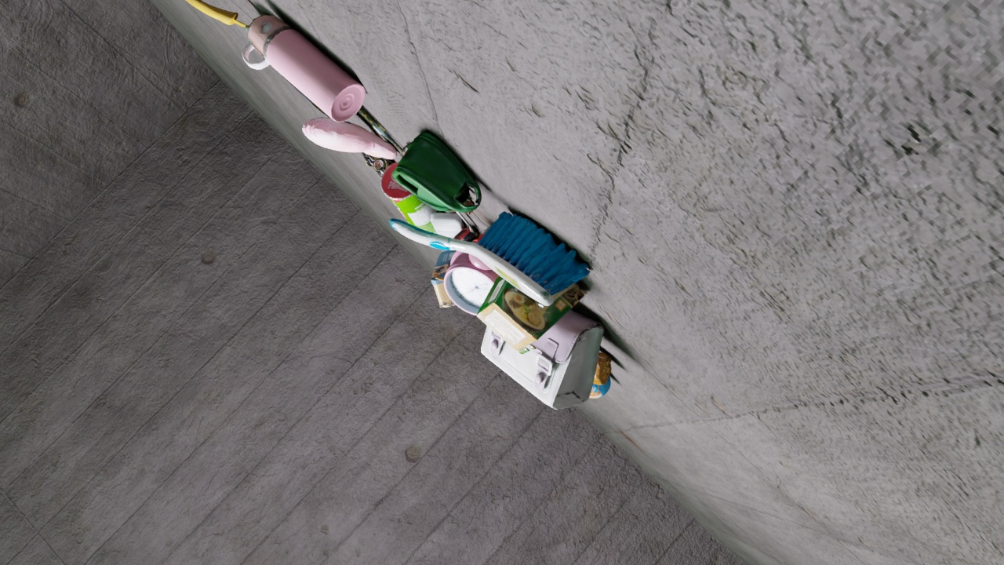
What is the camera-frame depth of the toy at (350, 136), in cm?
124.6
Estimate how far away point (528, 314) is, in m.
0.94
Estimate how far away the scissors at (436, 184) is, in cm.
119.0
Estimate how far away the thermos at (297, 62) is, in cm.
105.9
